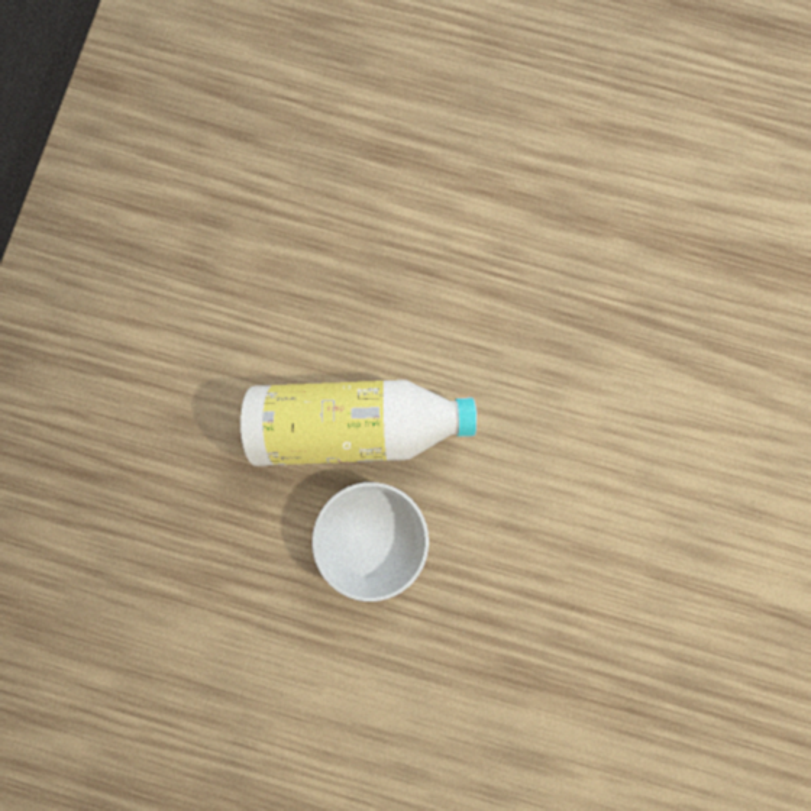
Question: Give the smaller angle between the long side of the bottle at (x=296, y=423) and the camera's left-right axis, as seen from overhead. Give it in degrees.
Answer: 2 degrees

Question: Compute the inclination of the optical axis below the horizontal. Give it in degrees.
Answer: 85 degrees

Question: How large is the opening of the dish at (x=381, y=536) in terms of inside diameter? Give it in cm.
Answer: 8.2 centimetres

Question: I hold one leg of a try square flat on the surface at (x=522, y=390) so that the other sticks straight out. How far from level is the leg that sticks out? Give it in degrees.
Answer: 90 degrees

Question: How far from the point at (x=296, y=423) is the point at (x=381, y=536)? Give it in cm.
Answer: 11.9 centimetres

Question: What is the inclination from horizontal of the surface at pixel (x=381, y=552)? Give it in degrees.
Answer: 0 degrees

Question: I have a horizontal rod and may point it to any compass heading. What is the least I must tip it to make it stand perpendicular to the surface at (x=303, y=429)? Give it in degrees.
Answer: 80 degrees

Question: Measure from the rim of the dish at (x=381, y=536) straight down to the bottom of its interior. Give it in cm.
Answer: 2.7 centimetres

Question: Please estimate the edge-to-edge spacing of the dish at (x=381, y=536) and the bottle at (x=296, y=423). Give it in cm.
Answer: 1.6 centimetres

